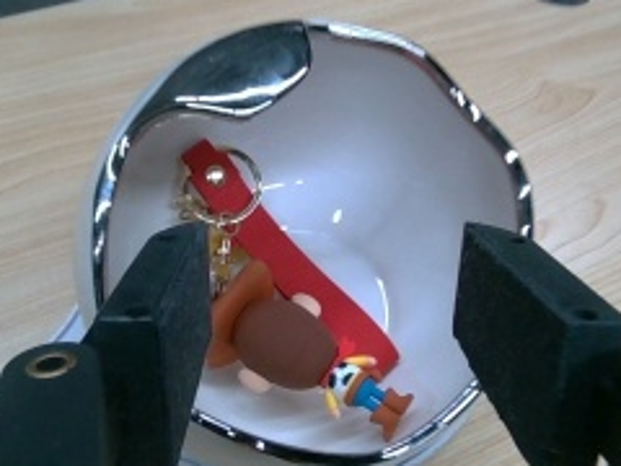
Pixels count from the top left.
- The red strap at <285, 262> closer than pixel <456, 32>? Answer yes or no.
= yes
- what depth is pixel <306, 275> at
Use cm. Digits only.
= 20.3
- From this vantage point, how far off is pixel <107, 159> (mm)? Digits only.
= 137
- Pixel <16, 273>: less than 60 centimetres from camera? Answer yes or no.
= yes
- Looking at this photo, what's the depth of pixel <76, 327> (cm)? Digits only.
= 21.1
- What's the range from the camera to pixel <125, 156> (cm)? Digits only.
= 13.7
